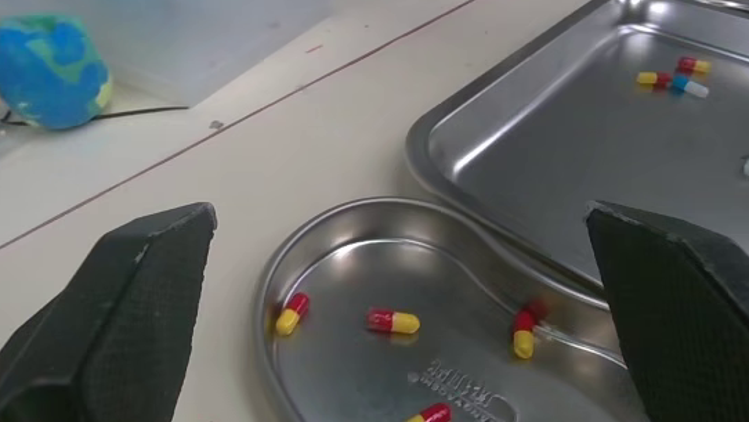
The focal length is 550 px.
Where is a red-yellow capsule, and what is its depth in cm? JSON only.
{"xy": [382, 321], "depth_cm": 21.5}
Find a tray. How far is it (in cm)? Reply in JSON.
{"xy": [556, 132], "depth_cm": 31.6}
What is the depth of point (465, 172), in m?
0.288
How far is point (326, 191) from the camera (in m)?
0.273
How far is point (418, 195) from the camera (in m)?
0.264
